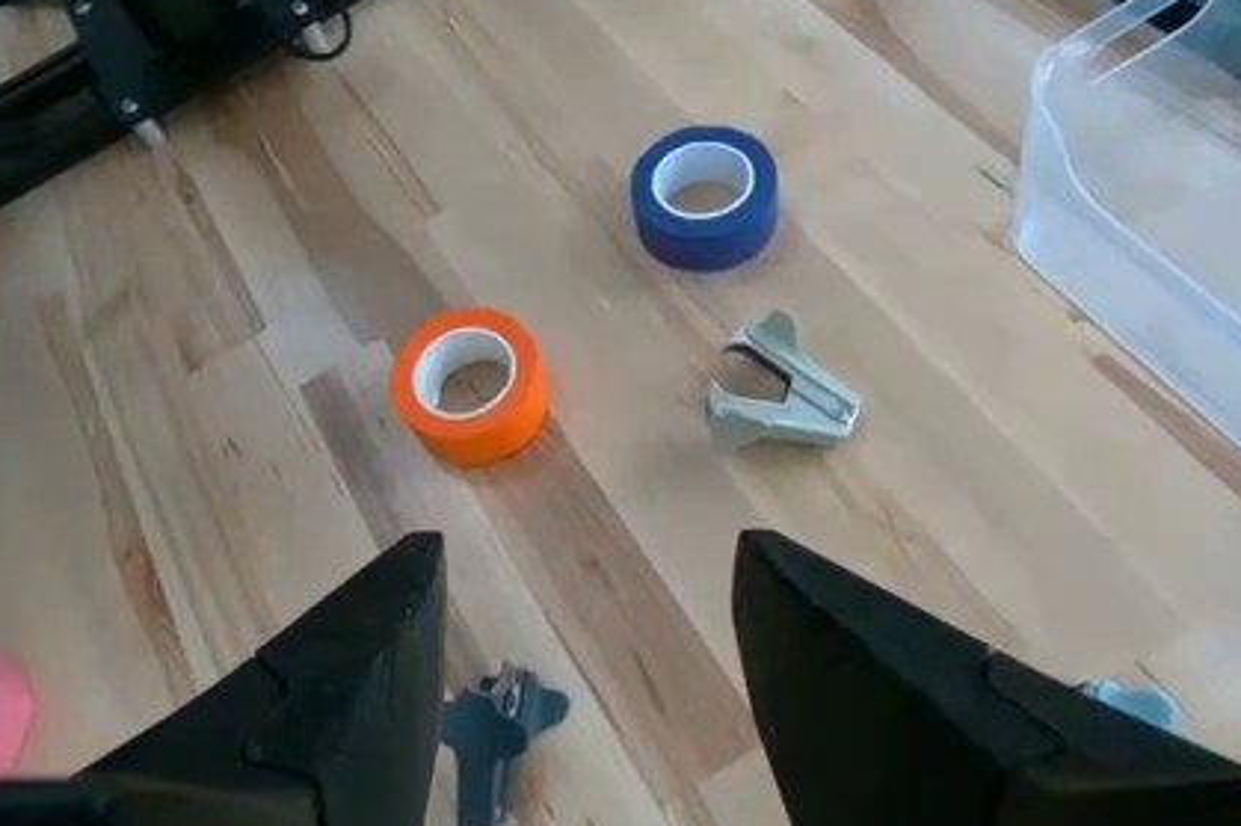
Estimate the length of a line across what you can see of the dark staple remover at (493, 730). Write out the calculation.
Real span: about 5.0 cm
Opposite edges: (457, 793), (529, 671)
Apparent span = sqrt((529 - 457)^2 + (793 - 671)^2) = 142 px
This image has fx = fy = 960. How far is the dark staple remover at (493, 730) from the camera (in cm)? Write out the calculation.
Depth = focal length * real span / apparent span = 960 * 5.0 / 142 = 33.8 cm
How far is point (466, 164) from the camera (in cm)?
48.0
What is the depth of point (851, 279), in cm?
39.9
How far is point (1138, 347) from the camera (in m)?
0.352
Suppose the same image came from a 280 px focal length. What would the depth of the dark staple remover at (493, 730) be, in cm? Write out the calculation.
Depth = focal length * real span / apparent span = 280 * 5.0 / 142 = 9.9 cm
